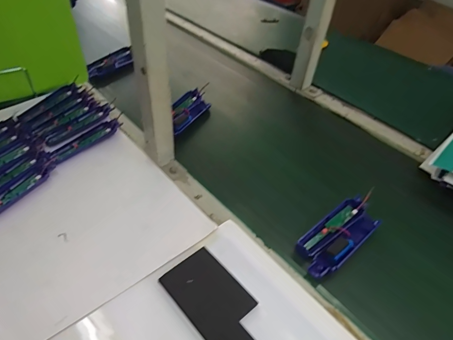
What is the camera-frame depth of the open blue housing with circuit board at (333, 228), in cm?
54.5
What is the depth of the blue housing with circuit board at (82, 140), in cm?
66.7
